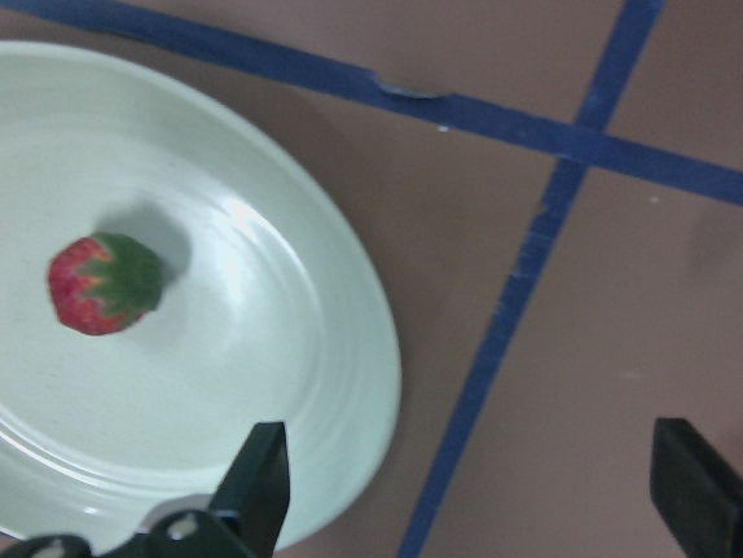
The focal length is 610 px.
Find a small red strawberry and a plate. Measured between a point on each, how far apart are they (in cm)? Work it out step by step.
Small red strawberry: pixel (105, 277), depth ≈ 17.7 cm
Plate: pixel (272, 326), depth ≈ 20.8 cm
Difference in the image plane ≈ 4.4 cm
Depth difference = 20.8 − 17.7 = 3.1 cm
Straight-line distance = √(difference in the image plane² + depth difference²) = √(4.4² + 3.1²) = 5.4 cm
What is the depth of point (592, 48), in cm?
16.5
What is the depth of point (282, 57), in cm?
16.9
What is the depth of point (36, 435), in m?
0.236
